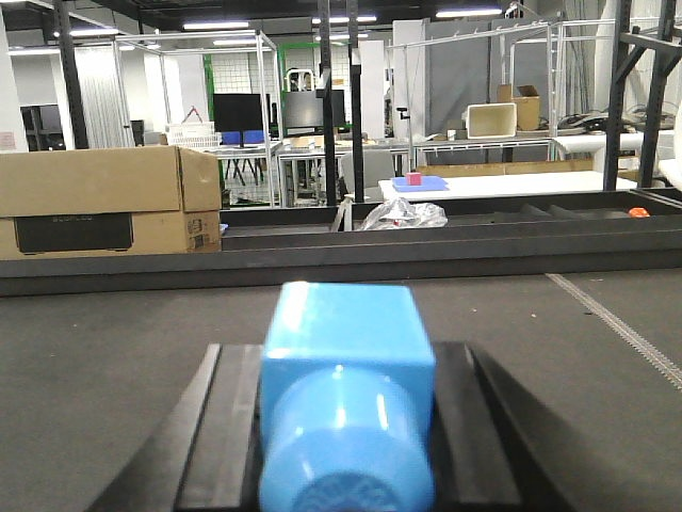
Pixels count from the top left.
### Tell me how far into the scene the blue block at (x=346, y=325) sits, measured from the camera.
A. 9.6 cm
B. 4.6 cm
A. 9.6 cm

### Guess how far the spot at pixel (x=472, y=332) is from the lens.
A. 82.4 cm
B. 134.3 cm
A. 82.4 cm

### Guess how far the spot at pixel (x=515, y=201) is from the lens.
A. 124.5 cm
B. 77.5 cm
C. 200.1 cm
C. 200.1 cm

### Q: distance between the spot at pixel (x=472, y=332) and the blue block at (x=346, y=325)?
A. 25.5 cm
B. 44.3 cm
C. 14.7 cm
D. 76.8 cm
D. 76.8 cm

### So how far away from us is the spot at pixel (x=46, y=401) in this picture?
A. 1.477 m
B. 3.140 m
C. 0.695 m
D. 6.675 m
C. 0.695 m

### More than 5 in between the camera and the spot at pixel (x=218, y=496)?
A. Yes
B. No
B. No

